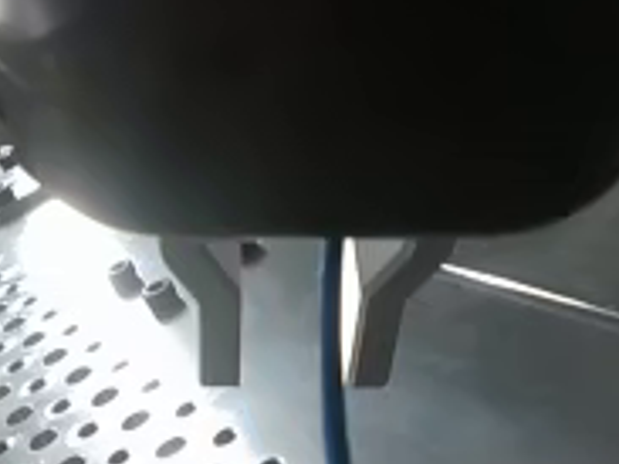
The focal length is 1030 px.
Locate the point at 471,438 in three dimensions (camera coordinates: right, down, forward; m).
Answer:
(0.031, 0.039, 0.197)

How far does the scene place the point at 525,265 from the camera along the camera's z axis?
0.24 meters

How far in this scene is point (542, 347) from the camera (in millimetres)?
215

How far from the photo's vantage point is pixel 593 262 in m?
0.24

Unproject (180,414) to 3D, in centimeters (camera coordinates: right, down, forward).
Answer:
(-3.1, 4.4, 24.4)

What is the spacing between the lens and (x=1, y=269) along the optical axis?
1.253ft

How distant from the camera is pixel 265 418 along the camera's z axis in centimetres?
22.9

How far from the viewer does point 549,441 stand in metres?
0.19

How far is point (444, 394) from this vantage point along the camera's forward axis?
8.38 inches

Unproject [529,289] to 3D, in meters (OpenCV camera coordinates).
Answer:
(0.049, 0.013, 0.235)

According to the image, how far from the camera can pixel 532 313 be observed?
8.93 inches

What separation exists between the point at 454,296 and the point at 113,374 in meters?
0.10

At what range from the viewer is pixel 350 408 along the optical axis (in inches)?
8.65

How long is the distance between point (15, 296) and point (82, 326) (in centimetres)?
5.5
